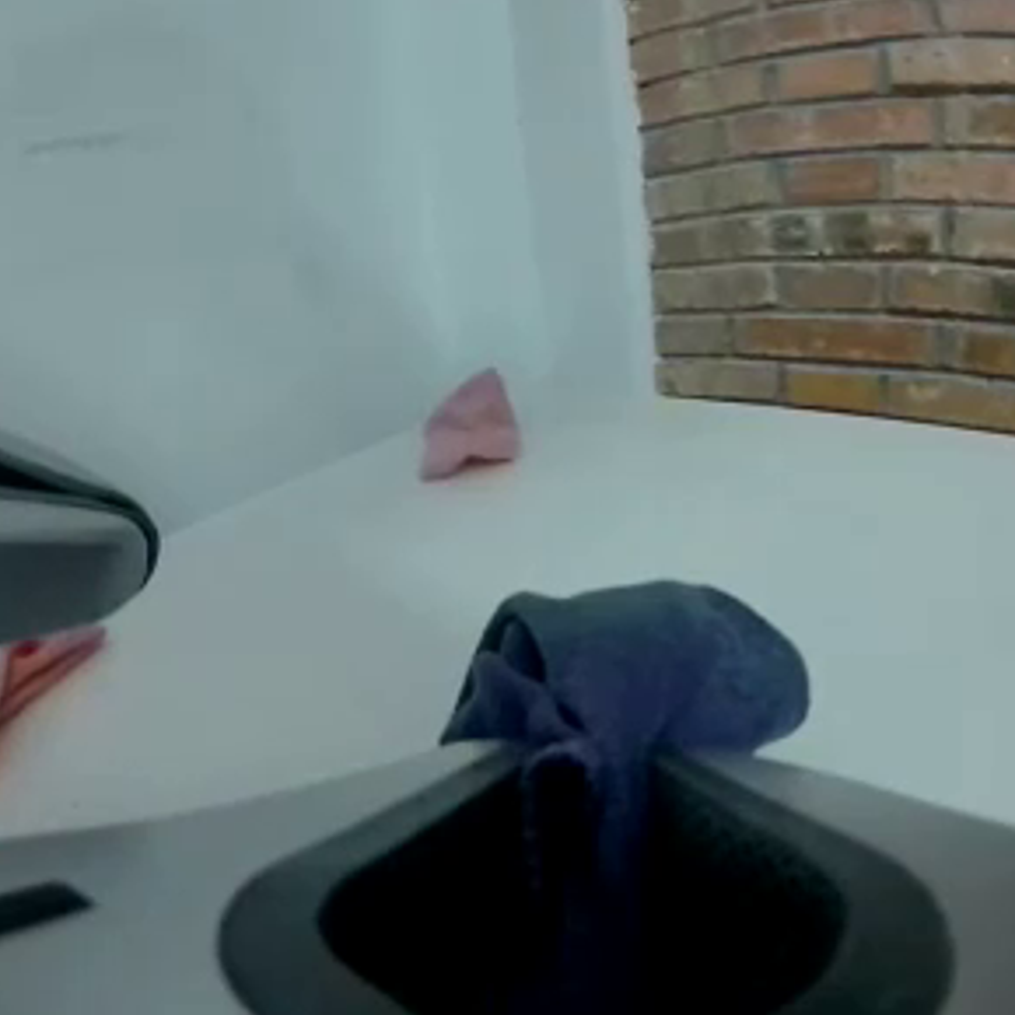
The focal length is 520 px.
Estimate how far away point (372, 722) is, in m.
0.164
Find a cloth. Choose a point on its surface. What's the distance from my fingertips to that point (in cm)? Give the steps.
Where the fingertips would meet: at (554, 733), depth ~ 10.7 cm
Cloth: at (474, 428), depth ~ 38.6 cm
Forward = object depth - fingertip depth = 38.6 - 10.7 = 27.9 cm
Right of the fingertips ~ -7.8 cm
Down from the fingertips ~ -9.6 cm
Distance = sqrt(forward**2 + right**2 + down**2) = sqrt(27.9**2 + (-7.8)**2 + (-9.6)**2) = 30.5 cm
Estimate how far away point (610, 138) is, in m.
0.571
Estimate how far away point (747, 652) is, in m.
0.120
